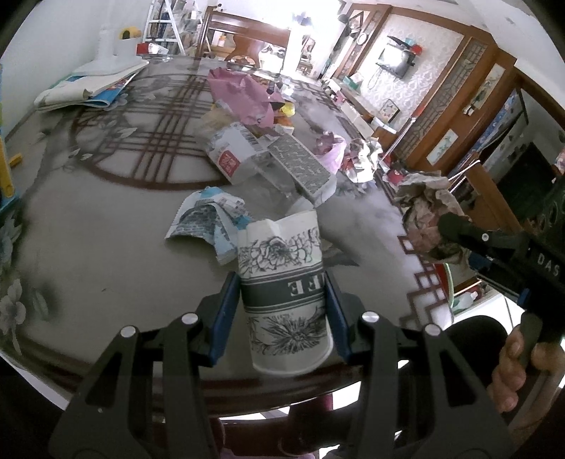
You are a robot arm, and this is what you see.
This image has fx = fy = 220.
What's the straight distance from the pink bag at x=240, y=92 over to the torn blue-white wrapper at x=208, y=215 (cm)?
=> 17.0 centimetres
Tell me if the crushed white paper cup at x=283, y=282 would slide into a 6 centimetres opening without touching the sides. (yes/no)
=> Yes
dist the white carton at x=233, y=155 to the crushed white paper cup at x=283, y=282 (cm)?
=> 16.0 centimetres
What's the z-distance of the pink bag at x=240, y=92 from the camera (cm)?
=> 24.1 centimetres
